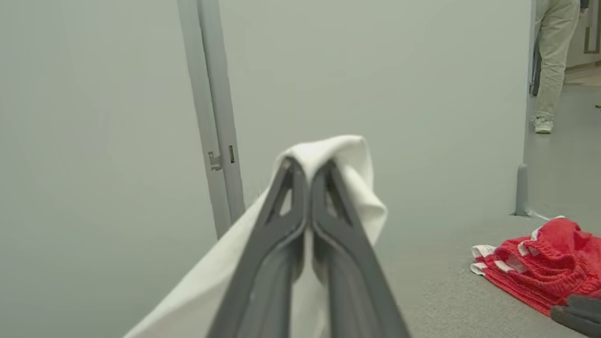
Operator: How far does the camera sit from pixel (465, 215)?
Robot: 1.116 metres
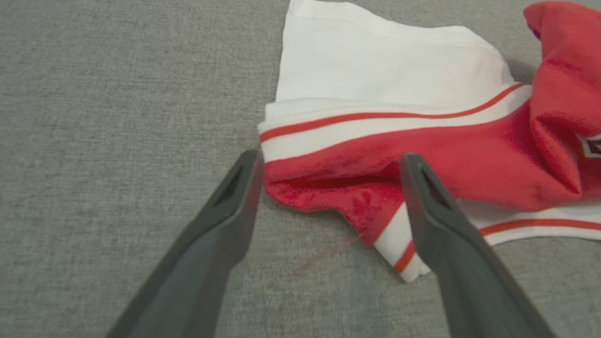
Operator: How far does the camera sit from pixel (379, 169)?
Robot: 0.124 metres
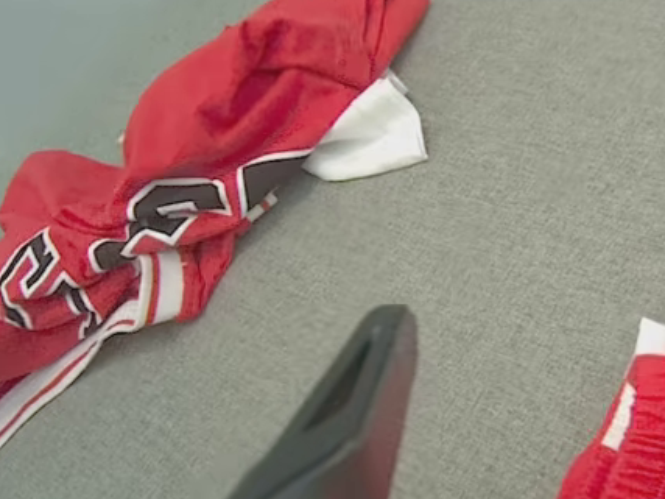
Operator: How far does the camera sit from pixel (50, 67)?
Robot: 1.003 metres
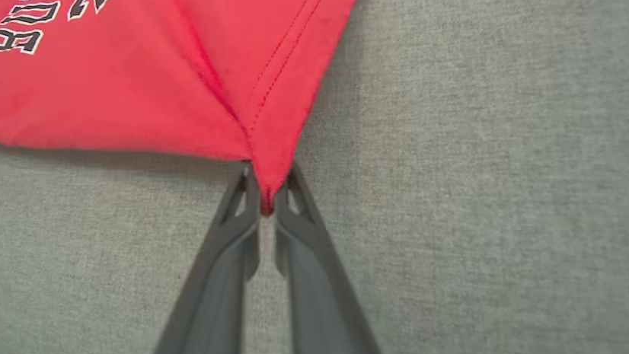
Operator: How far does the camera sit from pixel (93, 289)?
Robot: 0.158 metres
